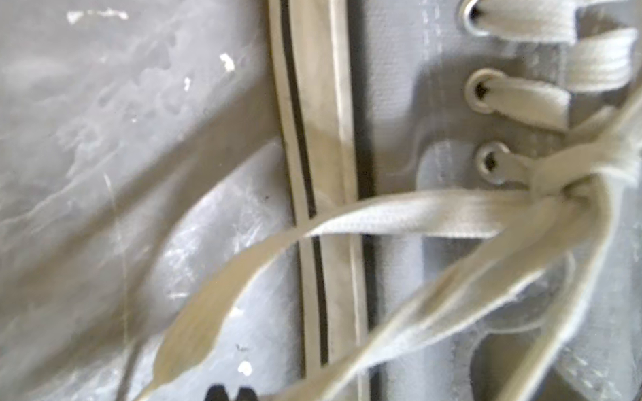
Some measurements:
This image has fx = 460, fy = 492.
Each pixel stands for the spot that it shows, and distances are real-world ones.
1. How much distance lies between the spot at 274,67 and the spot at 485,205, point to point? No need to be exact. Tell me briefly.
About 2 inches.
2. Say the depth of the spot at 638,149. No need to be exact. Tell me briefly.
Looks like 4 inches.
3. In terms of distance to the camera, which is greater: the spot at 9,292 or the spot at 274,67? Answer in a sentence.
The spot at 274,67 lies farther out.
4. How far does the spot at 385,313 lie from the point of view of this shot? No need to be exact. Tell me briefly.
Maybe 5 inches.
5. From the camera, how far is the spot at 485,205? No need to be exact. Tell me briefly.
Maybe 4 inches.
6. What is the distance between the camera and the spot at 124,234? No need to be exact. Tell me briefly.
Looks like 4 inches.
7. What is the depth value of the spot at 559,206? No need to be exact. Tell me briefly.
4 inches or so.
